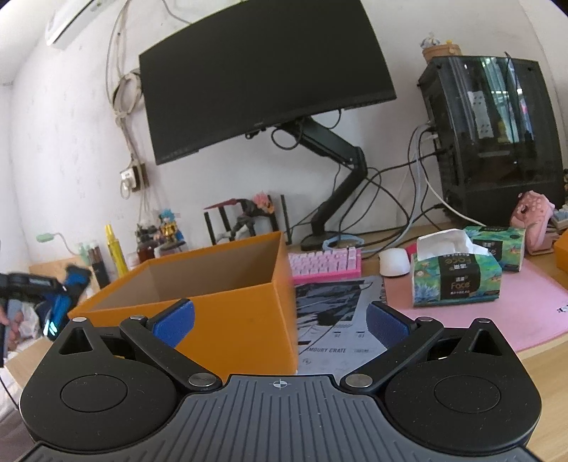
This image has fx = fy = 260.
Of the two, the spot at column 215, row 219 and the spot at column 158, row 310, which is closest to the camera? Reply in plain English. Of the spot at column 215, row 219 and the spot at column 158, row 310, the one in front from the camera's view is the spot at column 158, row 310.
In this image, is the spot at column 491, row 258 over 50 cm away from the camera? no
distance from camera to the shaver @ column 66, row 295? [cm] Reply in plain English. The shaver @ column 66, row 295 appears at a camera distance of 29.5 cm.
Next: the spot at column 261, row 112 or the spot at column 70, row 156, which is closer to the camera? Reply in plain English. When the spot at column 261, row 112 and the spot at column 70, row 156 are compared by distance to the camera, the closer is the spot at column 261, row 112.
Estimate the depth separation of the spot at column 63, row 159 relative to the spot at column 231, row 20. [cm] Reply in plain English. Behind the spot at column 231, row 20, at a greater camera distance, sits the spot at column 63, row 159, by 64.4 cm.
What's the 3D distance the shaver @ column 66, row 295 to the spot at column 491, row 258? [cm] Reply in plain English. Between the shaver @ column 66, row 295 and the spot at column 491, row 258, the distance is 61.5 cm.
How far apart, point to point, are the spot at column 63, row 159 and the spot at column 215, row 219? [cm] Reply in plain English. The Euclidean distance from the spot at column 63, row 159 to the spot at column 215, row 219 measures 113.5 cm.
